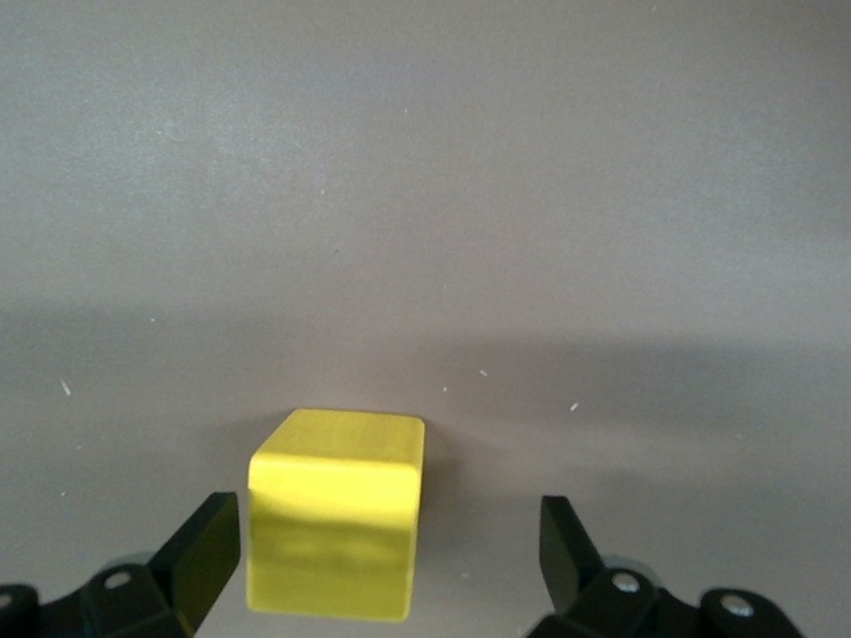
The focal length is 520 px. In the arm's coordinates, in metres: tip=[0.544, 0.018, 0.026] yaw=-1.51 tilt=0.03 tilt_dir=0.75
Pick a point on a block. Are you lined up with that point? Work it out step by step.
Block: at (335, 533)
Where the gripper would land: (394, 508)
Gap right in the image: about -0.015 m
Gap up in the image: about 0.000 m
Image right, in the arm's axes = (cos(yaw), sin(yaw)) = (cos(-1.51), sin(-1.51)) = (0.061, -0.998)
Image up, in the arm's axes = (-sin(yaw), cos(yaw)) = (0.998, 0.061)
Move = gap right * image right + gap up * image up = -0.015 * (0.061, -0.998) + 0.000 * (0.998, 0.061) = (-0.001, 0.015) m
Target = tip + move = (0.544, 0.018) + (-0.001, 0.015) = (0.543, 0.033) m
Distance to move = sqrt((-0.001)^2 + 0.015^2) = 0.015 m
Lined up (within 0.02 m)? 0.015 < 0.02, so yes
